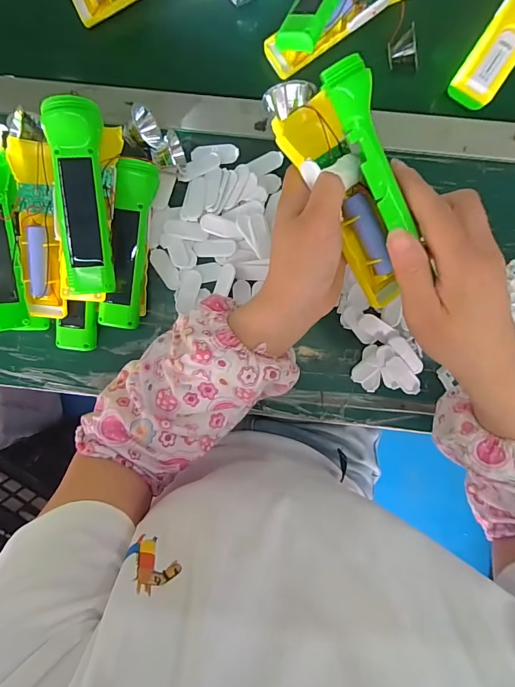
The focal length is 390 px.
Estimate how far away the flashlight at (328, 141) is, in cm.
27.9
